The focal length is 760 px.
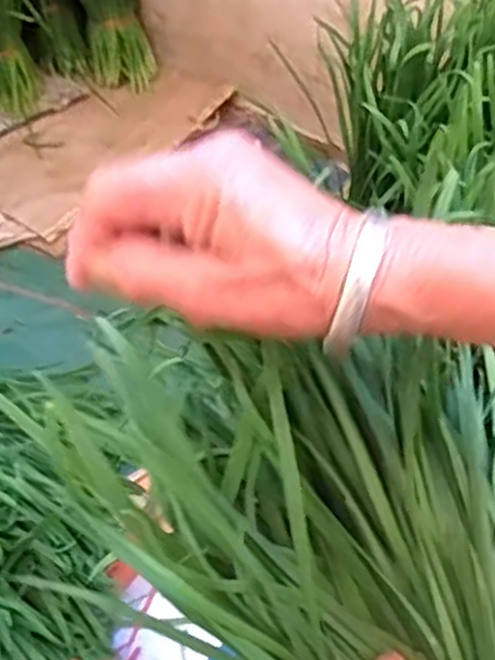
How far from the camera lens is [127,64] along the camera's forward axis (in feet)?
5.884

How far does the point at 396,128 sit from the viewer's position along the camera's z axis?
81.6 cm

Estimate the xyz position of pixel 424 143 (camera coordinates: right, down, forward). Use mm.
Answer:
(190, -184, 836)

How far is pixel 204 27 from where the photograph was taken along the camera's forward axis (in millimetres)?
1675

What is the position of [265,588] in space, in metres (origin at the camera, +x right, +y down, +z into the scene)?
(0.009, 0.125, 0.347)

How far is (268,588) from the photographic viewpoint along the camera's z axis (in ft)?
1.139

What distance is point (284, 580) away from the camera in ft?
1.178

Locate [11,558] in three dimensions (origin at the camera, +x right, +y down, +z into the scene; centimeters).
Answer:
(-25.2, 25.0, 81.3)

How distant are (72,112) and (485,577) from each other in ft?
4.828

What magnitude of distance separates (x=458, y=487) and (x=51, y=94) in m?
1.602

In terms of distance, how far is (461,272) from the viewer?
0.945ft

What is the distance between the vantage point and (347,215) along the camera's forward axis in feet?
1.010

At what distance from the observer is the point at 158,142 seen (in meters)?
1.624

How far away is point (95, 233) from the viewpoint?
315 millimetres
